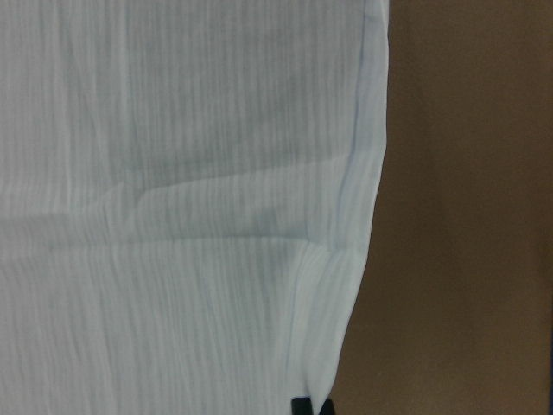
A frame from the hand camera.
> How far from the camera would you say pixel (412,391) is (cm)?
Roughly 20.0 centimeters.
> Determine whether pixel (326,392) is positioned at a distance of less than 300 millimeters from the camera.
Yep.
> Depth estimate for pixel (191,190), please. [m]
About 0.204 meters from the camera.
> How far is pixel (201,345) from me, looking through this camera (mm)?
Roughly 208 millimeters from the viewpoint.
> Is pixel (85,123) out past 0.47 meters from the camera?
Nope.
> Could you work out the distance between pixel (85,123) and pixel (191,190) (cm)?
About 6.5 centimeters, straight-line.
